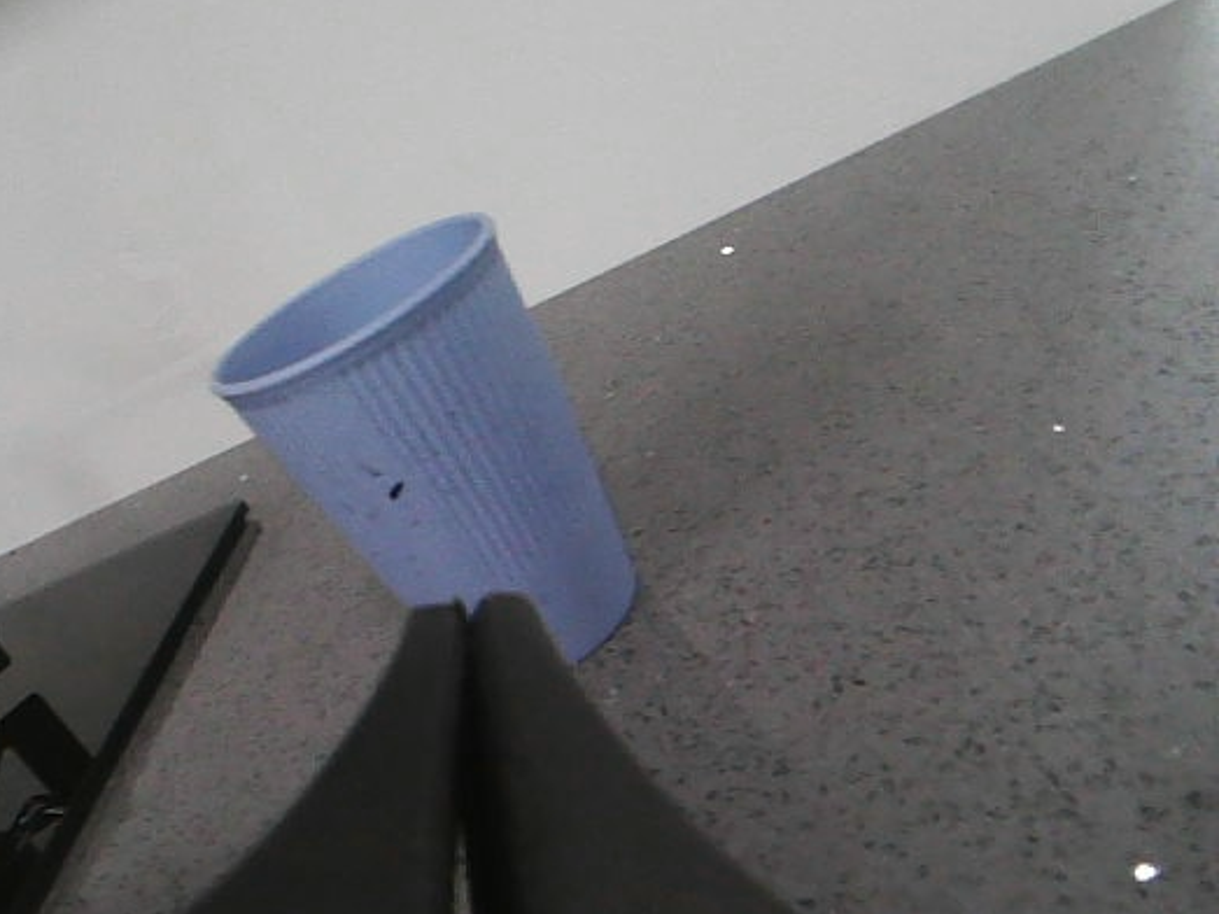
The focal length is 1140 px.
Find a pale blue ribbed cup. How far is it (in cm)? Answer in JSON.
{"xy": [404, 388], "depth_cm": 25.7}
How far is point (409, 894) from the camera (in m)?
0.063
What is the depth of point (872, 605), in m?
0.259
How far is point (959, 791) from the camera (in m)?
0.206
